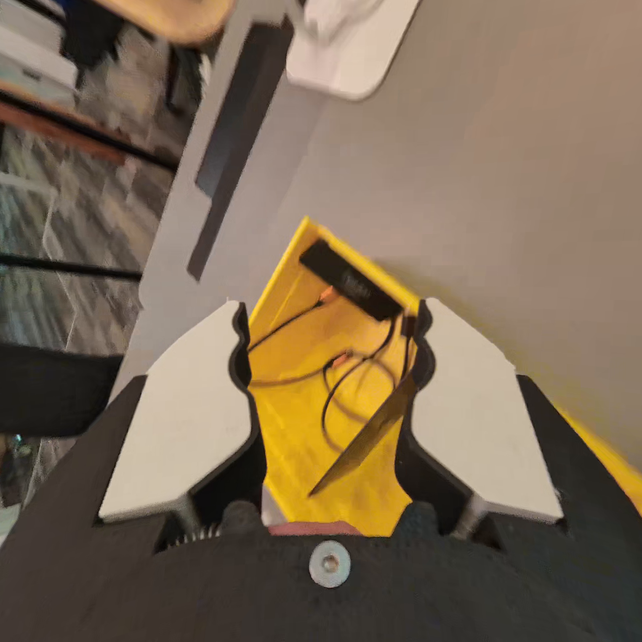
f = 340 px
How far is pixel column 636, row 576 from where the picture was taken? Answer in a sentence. From where the picture was taken, pixel column 636, row 576 is about 4.8 cm away.
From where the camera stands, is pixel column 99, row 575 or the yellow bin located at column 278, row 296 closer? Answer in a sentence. Of pixel column 99, row 575 and the yellow bin located at column 278, row 296, the lower depth value goes to pixel column 99, row 575.
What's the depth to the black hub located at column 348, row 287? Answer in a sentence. The distance from the camera to the black hub located at column 348, row 287 is 31.5 cm.
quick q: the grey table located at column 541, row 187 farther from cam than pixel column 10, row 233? No.
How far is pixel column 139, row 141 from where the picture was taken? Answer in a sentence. From where the picture was taken, pixel column 139, row 141 is about 233.4 cm away.
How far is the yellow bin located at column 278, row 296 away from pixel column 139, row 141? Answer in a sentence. The Euclidean distance from the yellow bin located at column 278, row 296 to pixel column 139, row 141 measures 259.8 cm.
